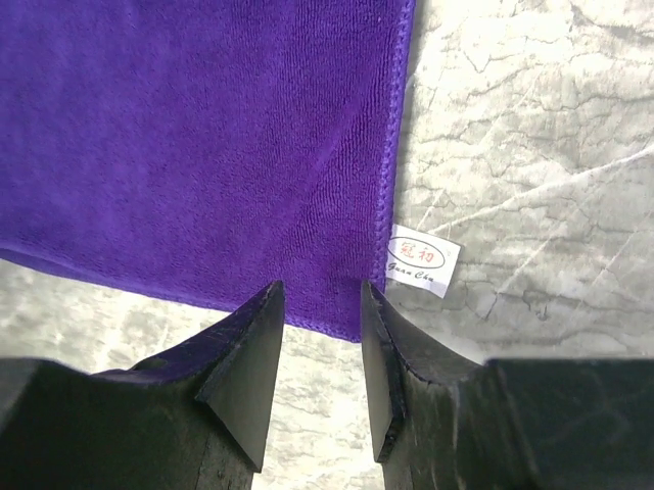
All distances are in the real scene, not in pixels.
Question: How far off is point column 304, row 159 from point column 157, row 55?
Answer: Approximately 8.1 cm.

Question: Which one is more distant from the lens: point column 304, row 159 or point column 173, row 253?
Answer: Point column 173, row 253.

Question: Pick the farther one: point column 523, row 173 or point column 45, row 154.
Answer: Point column 45, row 154.

Question: Determine the distance from point column 393, row 137 to point column 523, row 173.
Answer: Approximately 4.9 cm.

Question: What's the camera depth reading for point column 393, row 137?
Answer: Approximately 15.0 cm.

Question: Tell me the distance from the camera to point column 157, row 55.
Answer: Approximately 17.4 cm.

